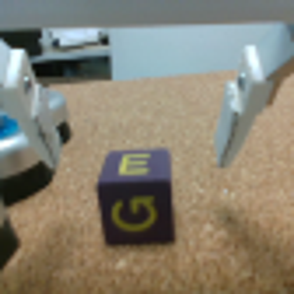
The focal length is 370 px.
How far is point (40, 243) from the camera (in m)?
0.189
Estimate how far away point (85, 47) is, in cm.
142.4
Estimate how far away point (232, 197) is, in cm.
21.3
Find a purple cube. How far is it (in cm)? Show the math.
Location: (138, 194)
Edges: (99, 198), (169, 195)
Apparent size = √((169 − 99)² + (198 − 195)²) = 70 px
True size ≈ 3.2 cm
Distance from the camera = focal length × true size / apparent size = 370 × 3.2 / 70 = 16.9 cm
